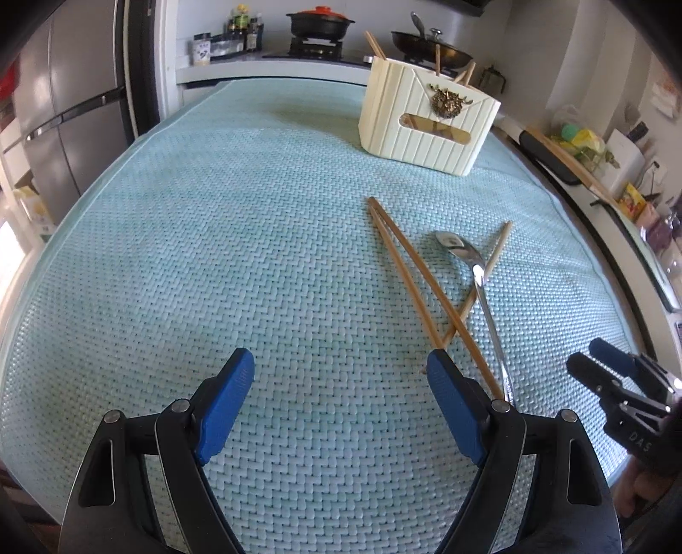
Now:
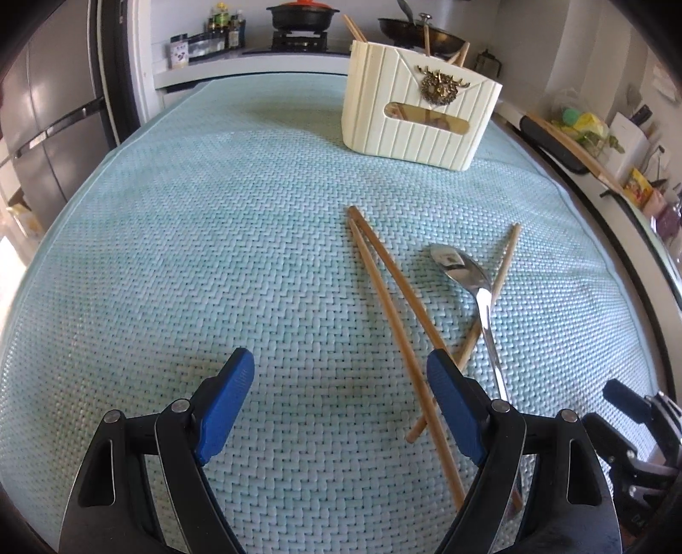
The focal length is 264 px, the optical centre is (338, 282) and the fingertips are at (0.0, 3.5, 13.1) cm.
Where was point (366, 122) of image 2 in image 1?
[383, 129]
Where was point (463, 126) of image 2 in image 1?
[465, 137]
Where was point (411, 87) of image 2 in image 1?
[423, 102]
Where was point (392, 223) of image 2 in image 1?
[404, 213]
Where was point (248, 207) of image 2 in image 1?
[284, 191]
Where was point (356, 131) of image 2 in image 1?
[374, 136]
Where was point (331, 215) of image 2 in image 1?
[354, 202]
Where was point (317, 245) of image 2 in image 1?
[344, 223]
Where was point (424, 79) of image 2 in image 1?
[434, 95]
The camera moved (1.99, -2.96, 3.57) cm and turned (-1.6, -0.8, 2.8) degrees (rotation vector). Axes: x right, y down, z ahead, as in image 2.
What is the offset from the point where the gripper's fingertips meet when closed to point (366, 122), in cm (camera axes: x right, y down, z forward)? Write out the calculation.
Same point in image 1: (383, 129)
Lens distortion: too large to triangulate
Depth by eye ≈ 23.3 cm
Right of the camera ≈ 2.8 cm
Down from the camera ≈ -16.4 cm
Offset = (right, down, depth) - fingertips = (2.8, -16.4, 23.3) - (0.0, 3.5, 13.1) = (2.8, -19.9, 10.2) cm
Between the fingers? no
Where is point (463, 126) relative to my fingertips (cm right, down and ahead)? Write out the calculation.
Same point in image 1: (465, 137)
Lens distortion: too large to triangulate
Depth by eye ≈ 22.7 cm
Right of the camera ≈ 13.6 cm
Down from the camera ≈ -17.0 cm
Offset = (right, down, depth) - fingertips = (13.6, -17.0, 22.7) - (0.0, 3.5, 13.1) = (13.6, -20.5, 9.6) cm
Between the fingers? no
